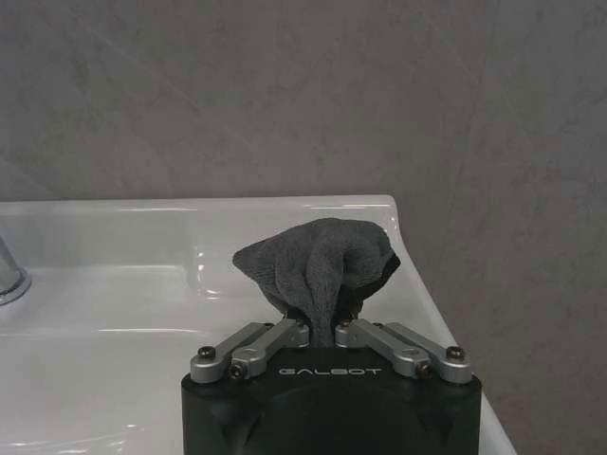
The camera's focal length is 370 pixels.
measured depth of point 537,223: 45 centimetres.
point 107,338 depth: 33 centimetres.
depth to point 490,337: 55 centimetres.
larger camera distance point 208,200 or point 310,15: Point 208,200.
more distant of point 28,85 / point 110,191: Point 110,191.
